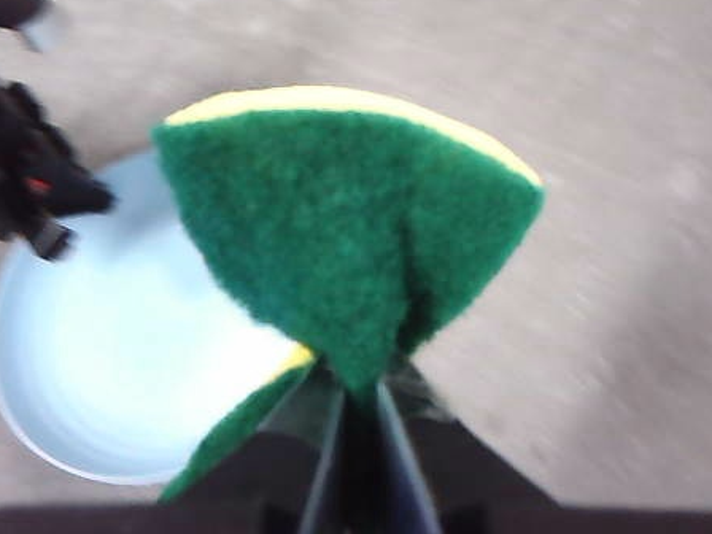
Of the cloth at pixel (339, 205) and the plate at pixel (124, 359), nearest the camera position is the cloth.
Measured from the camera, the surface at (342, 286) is 0.117 m away.
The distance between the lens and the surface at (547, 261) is 0.409 m.
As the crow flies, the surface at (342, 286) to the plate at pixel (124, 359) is 0.324 m.
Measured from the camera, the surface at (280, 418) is 0.102 m away.
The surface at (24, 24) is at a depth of 0.319 m.
